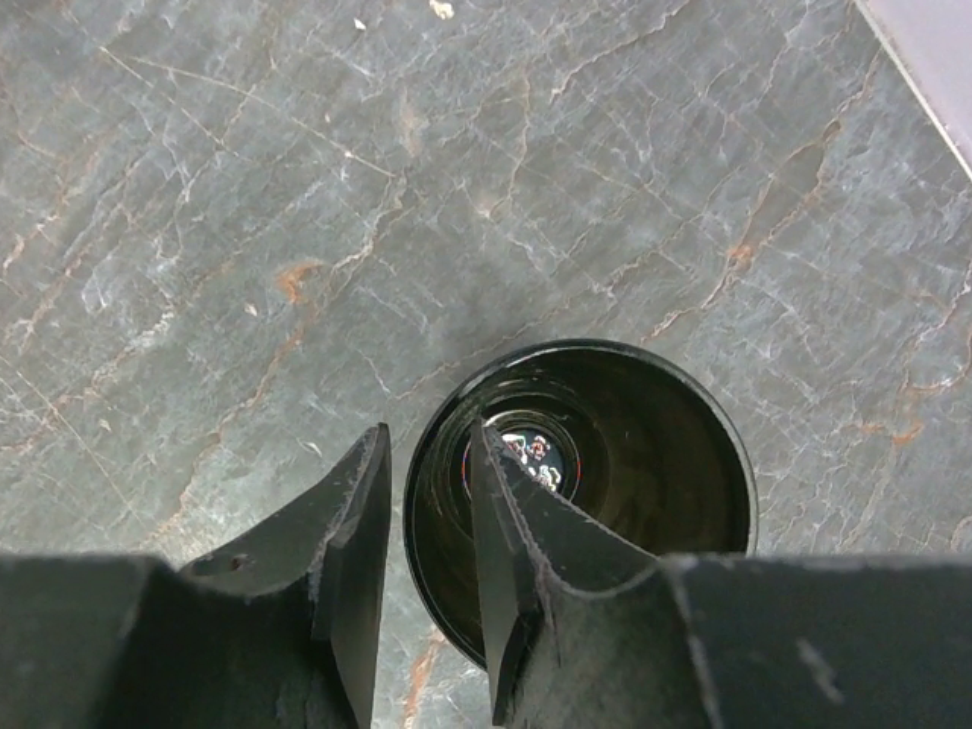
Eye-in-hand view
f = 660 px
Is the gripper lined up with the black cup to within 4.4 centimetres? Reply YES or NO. NO
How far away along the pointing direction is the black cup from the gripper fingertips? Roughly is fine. 4 centimetres
